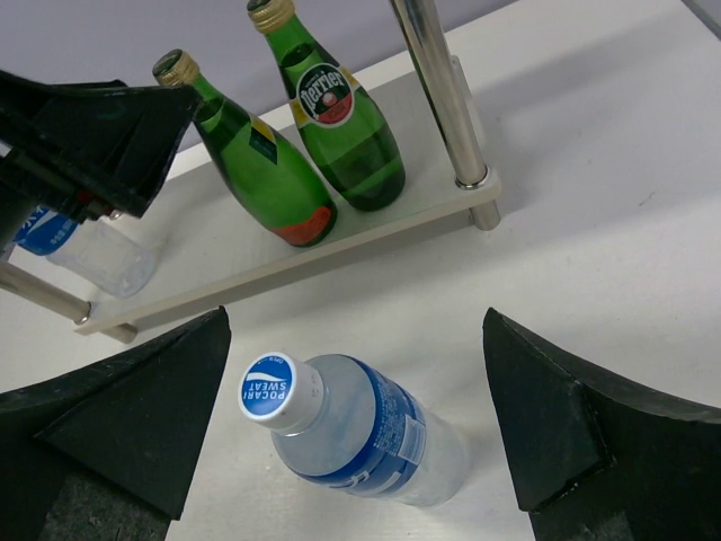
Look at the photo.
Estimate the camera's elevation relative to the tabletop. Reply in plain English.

The camera is at 34.7 cm.

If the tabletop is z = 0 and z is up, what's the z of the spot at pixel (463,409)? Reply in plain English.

Its height is 0.0 cm.

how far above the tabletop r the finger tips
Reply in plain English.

I'd estimate 22.5 cm.

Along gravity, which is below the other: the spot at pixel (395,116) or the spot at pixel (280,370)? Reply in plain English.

The spot at pixel (395,116) is lower.

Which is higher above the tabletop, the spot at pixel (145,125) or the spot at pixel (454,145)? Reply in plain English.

It's the spot at pixel (145,125).

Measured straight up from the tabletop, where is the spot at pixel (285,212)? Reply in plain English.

It's 11.6 cm up.

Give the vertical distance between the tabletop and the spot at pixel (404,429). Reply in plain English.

Its height is 13.2 cm.

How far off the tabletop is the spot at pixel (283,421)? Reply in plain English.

Its height is 19.8 cm.

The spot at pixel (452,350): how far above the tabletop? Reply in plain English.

Its height is 0.0 cm.

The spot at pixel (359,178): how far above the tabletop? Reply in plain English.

It's 10.9 cm up.

